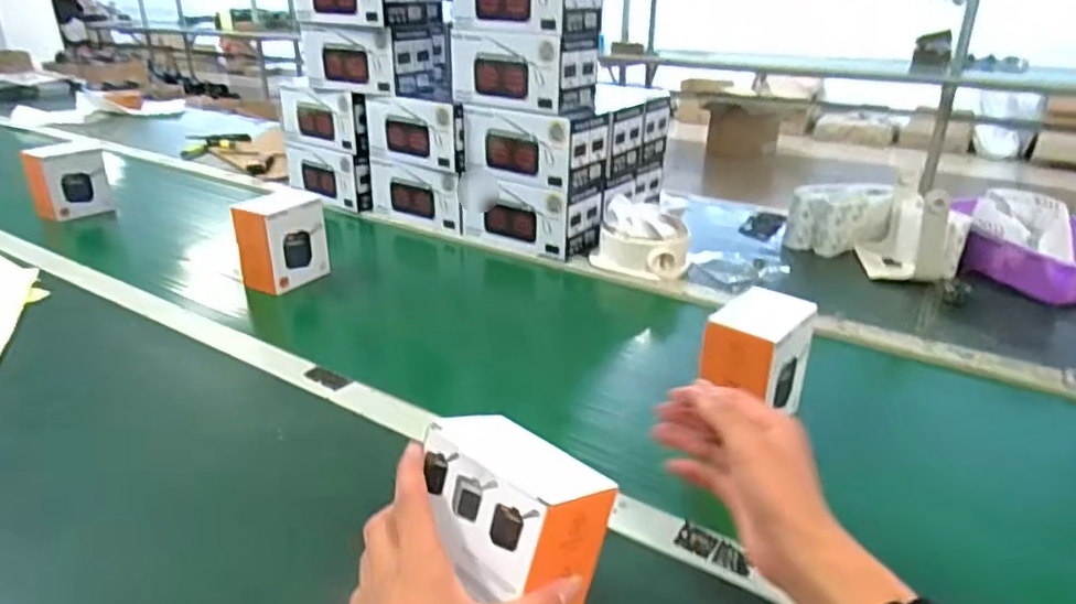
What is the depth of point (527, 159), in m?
0.960
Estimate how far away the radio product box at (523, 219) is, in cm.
104.7
